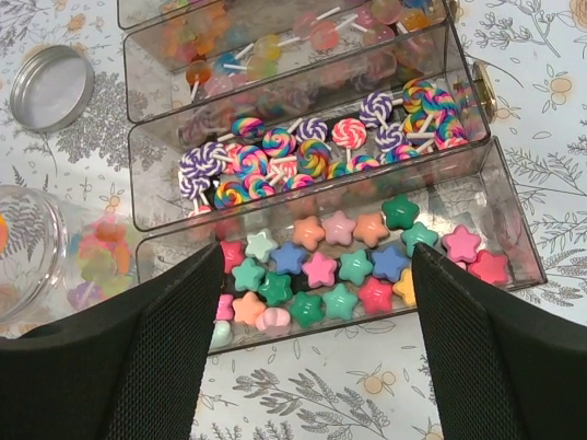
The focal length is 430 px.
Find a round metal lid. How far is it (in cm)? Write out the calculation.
Position in the image: (54, 83)
Edges: (32, 129), (72, 49)
Size in the image = √((72 - 32)² + (129 - 49)²) = 89 px
True size ≈ 8.7 cm
Distance = focal length × true size / size in the image = 430 × 8.7 / 89 = 42.0 cm
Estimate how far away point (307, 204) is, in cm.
27.6
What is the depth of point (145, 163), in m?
0.310
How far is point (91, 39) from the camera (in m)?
0.414
